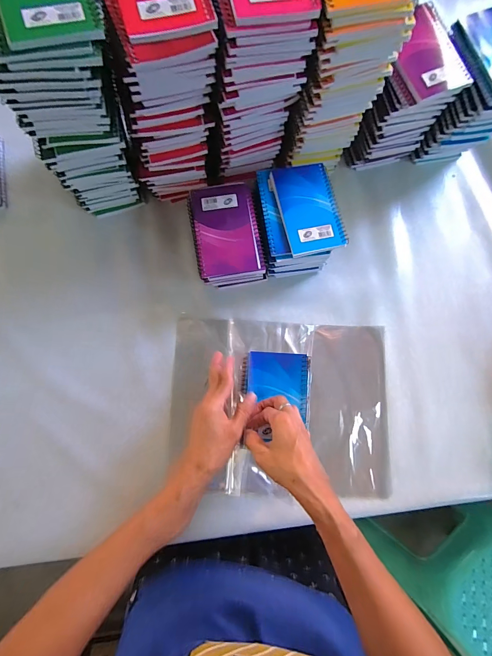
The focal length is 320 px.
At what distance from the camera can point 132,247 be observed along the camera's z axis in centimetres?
53.1

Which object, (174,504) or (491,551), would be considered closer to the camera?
(174,504)

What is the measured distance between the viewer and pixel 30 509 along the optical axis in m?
0.47

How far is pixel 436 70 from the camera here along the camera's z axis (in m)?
0.42

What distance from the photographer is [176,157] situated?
0.46 metres

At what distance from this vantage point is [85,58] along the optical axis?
29.9 centimetres

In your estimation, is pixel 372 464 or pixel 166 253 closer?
pixel 372 464

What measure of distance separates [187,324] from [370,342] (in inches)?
11.53

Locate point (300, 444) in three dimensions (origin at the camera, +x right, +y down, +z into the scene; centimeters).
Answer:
(5.7, 12.3, 34.0)

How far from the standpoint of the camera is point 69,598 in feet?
0.97

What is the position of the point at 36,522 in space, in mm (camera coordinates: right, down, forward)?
(-299, 277, 461)

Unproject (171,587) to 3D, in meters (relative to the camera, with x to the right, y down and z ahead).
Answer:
(-0.099, 0.345, 0.429)

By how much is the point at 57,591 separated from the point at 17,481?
23.7cm

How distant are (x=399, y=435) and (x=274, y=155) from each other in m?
0.48

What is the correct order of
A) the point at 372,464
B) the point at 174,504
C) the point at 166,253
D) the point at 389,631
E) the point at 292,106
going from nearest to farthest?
1. the point at 389,631
2. the point at 174,504
3. the point at 292,106
4. the point at 372,464
5. the point at 166,253

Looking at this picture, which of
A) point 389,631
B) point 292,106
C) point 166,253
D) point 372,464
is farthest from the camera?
point 166,253

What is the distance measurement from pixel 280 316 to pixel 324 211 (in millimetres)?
170

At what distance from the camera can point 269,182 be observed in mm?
475

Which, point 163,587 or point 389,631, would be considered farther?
point 163,587

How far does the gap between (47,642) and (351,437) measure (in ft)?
1.32

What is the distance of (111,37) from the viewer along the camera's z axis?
294 mm

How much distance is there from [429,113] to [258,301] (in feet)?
1.22

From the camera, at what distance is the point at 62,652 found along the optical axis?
0.904ft
